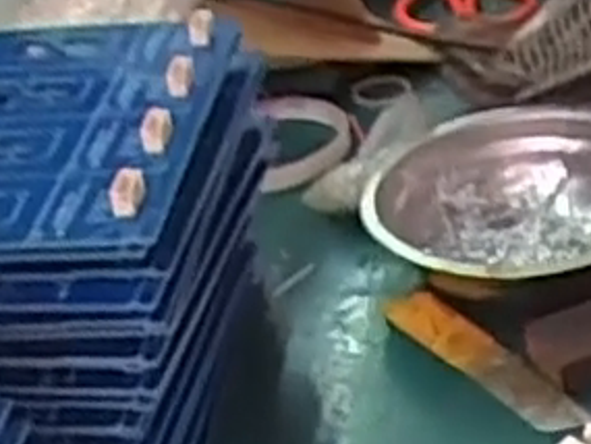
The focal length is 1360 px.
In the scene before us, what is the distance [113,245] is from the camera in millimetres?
384

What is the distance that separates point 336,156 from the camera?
625 mm

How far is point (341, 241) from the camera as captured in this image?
1.923 ft

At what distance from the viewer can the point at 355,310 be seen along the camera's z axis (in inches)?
21.02

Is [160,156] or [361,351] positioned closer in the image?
[160,156]

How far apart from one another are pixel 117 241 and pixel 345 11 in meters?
0.380

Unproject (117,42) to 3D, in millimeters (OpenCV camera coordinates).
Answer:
(-64, -65, 506)

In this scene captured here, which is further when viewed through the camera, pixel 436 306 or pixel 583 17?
pixel 583 17

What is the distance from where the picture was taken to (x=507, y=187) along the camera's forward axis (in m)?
0.571

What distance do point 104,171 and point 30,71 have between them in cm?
9.7

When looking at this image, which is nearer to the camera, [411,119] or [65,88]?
[65,88]

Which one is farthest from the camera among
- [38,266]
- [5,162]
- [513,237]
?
[513,237]

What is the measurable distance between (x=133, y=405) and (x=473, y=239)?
198 mm

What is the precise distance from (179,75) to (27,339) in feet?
0.378

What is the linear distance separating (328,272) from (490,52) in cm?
18.2

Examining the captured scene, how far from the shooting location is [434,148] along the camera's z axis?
1.873ft

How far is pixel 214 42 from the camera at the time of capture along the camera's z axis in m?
0.504

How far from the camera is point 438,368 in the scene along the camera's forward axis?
19.62 inches

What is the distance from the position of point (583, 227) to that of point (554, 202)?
2.0 centimetres

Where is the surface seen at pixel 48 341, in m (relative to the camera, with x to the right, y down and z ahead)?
(-0.070, 0.034, 0.396)

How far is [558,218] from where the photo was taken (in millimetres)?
558

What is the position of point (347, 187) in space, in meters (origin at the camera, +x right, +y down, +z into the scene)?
(0.023, -0.015, 0.596)

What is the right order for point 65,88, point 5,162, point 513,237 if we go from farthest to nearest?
point 513,237 → point 65,88 → point 5,162
